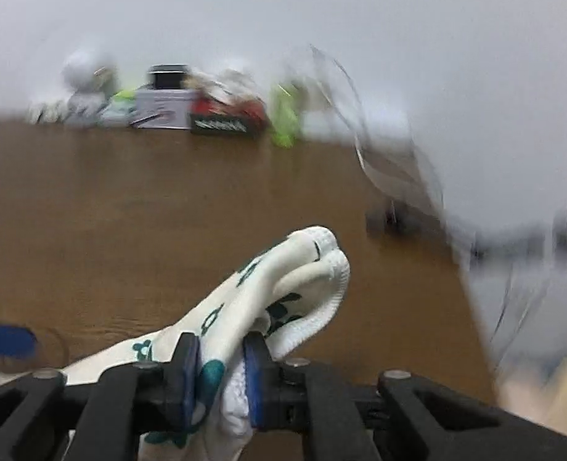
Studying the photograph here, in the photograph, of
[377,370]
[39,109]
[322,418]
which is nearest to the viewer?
[322,418]

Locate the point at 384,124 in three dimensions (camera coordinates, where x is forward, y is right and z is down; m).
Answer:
(0.710, 0.162, -0.166)

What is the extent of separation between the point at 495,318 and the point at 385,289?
62.6cm

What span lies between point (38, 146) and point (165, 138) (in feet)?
0.678

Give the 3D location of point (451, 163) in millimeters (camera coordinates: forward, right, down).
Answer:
(752, 291, -114)

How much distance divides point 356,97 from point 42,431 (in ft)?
2.323

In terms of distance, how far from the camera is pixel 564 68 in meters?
0.642

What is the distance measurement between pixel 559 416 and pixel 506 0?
2.015 ft

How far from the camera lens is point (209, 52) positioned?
720 millimetres

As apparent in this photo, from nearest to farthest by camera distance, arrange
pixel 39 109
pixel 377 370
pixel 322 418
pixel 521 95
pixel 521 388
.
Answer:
pixel 322 418 < pixel 377 370 < pixel 521 388 < pixel 521 95 < pixel 39 109

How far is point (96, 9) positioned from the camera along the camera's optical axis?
0.697 metres

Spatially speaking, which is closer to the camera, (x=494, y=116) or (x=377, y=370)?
(x=377, y=370)

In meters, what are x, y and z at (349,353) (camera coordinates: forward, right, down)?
(0.317, 0.048, 0.086)

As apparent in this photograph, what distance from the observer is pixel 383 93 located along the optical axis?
2.353ft

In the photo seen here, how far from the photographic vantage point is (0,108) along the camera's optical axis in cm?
80.5

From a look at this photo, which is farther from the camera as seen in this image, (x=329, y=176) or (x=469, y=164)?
(x=469, y=164)

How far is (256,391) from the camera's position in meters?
0.100

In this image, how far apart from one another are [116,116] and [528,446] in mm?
775

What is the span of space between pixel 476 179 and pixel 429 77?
0.196 metres

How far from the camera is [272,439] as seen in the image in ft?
0.818

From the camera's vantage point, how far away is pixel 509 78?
0.671m

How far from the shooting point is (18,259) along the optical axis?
38.4cm

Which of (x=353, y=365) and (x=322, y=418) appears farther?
(x=353, y=365)
